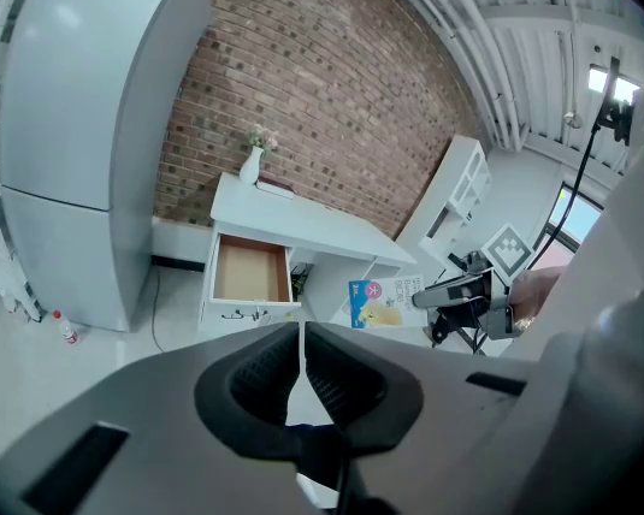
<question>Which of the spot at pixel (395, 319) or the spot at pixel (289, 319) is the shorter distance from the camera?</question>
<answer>the spot at pixel (395, 319)</answer>
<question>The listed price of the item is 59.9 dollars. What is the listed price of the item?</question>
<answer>59.9 dollars.</answer>
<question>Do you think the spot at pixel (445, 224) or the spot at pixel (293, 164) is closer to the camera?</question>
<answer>the spot at pixel (293, 164)</answer>
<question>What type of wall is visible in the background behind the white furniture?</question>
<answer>The wall behind the white furniture is made of brick.</answer>
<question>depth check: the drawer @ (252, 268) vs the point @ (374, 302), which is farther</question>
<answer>the drawer</answer>
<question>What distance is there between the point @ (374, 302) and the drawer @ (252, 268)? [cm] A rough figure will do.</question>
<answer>roughly 61 cm</answer>
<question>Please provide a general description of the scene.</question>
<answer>The photograph shows an indoor room viewed at a tilt, with a dark gripper in the foreground and pale furniture beyond it. A tall, light-coloured appliance or cabinet stands on the left, and a second gripper device holds a colourful printed item on the right. Exposed pipes run along the ceiling.</answer>
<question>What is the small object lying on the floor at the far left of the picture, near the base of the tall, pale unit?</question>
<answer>It is a bottle with red on it.</answer>
